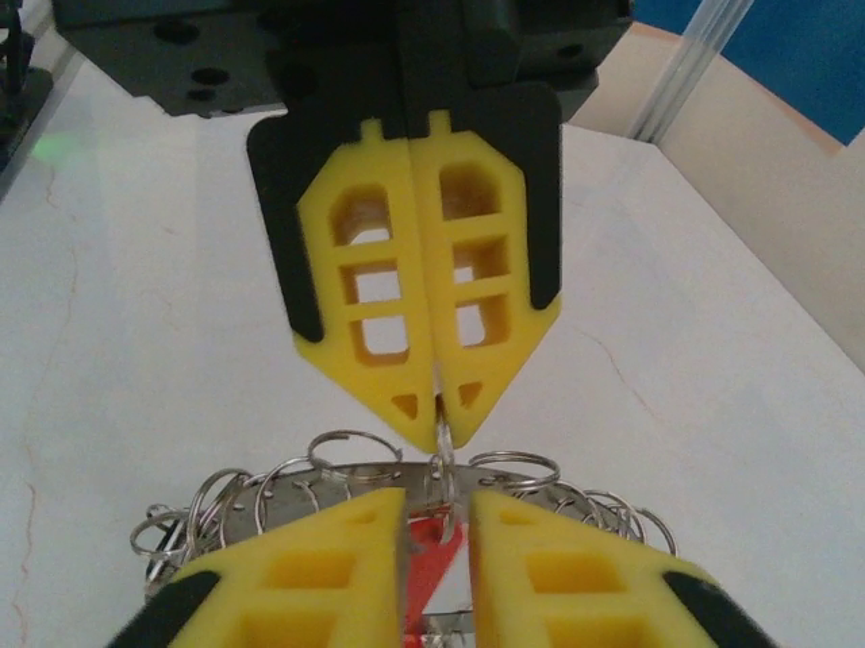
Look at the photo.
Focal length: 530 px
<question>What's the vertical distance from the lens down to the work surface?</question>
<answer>Roughly 0.247 metres</answer>
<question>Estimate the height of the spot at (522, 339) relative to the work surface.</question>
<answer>Roughly 0.181 metres</answer>
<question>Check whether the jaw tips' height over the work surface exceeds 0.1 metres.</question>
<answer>Yes</answer>
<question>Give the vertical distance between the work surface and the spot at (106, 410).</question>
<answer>Roughly 0.000 metres</answer>
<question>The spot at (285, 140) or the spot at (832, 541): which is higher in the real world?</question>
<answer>The spot at (285, 140)</answer>
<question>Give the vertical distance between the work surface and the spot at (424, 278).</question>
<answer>Roughly 0.188 metres</answer>
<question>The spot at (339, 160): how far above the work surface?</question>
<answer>Roughly 0.202 metres</answer>
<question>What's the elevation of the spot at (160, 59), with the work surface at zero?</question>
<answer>Roughly 0.205 metres</answer>
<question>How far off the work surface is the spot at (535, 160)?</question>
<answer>Roughly 0.210 metres</answer>
